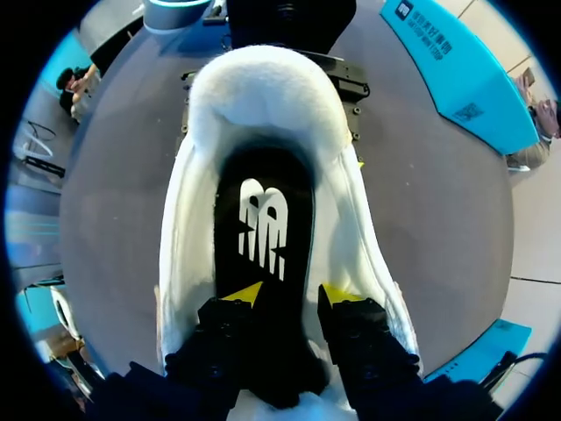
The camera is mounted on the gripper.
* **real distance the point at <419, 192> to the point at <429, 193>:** 1.8 centimetres
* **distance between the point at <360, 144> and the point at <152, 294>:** 25.4 centimetres
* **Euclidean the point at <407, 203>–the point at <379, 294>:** 11.9 centimetres
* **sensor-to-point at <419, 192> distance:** 16.2 centimetres
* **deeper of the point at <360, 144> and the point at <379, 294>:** The point at <360, 144>
